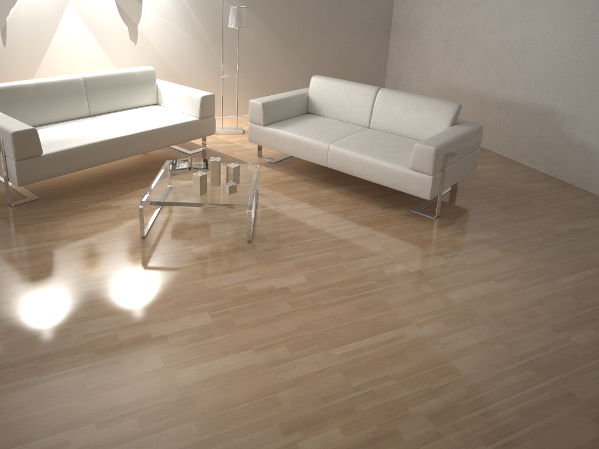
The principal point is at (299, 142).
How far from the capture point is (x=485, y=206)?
399cm

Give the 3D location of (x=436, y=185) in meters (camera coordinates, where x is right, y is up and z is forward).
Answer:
(0.96, -0.30, 3.59)

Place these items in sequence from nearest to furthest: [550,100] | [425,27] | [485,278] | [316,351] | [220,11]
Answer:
[316,351], [485,278], [550,100], [220,11], [425,27]

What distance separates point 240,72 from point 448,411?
14.7 feet

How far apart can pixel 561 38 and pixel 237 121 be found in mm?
3182

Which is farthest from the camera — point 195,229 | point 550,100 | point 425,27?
point 425,27

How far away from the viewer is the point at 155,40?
5.38 meters

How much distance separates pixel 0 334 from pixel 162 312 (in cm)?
72

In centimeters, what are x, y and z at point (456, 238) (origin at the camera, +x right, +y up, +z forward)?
(106, -65, 347)

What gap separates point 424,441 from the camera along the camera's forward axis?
1926 millimetres

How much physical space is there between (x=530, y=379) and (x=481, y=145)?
3464mm

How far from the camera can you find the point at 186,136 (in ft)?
14.7

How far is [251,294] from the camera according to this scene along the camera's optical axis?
2742 mm

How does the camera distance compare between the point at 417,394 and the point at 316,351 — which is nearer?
the point at 417,394

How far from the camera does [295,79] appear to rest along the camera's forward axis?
6.25m

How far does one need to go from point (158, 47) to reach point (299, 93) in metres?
1.70

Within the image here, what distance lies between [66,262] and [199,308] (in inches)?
35.7

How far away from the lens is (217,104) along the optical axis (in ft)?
19.4

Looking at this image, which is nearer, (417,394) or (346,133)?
(417,394)

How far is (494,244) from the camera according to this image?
341 cm

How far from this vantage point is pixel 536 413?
208 cm

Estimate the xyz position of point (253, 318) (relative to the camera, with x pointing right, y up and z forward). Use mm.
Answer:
(-229, -878, 2559)

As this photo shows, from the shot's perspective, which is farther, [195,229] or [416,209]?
[416,209]
